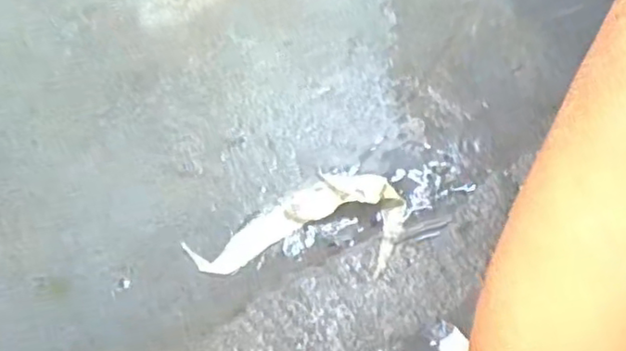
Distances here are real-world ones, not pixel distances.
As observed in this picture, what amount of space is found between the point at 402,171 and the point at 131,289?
34.6 cm

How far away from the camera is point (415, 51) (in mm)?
880

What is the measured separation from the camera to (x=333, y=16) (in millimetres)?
934

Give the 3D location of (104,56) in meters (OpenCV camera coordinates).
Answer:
(-0.296, -0.168, 0.905)

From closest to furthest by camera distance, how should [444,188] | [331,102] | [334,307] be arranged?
[334,307], [444,188], [331,102]

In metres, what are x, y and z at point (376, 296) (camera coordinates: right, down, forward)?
(0.068, 0.131, 0.699)

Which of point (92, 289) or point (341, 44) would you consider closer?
point (92, 289)

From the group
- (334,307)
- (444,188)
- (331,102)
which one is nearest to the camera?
(334,307)

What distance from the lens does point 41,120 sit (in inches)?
33.23

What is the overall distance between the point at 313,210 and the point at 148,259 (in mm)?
199

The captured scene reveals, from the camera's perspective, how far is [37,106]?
0.850 m

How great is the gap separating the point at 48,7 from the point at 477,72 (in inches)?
24.67

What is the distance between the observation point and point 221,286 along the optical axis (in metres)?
0.710

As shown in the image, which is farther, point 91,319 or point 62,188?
point 62,188

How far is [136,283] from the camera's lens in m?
0.726

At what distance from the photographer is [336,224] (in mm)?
752

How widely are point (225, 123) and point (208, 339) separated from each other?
0.920ft

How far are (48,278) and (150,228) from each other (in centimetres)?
12.7

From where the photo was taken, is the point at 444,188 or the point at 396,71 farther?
the point at 396,71

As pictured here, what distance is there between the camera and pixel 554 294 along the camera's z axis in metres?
0.232

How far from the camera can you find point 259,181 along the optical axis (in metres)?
0.787

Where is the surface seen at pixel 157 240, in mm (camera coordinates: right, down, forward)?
(-182, 76, 748)
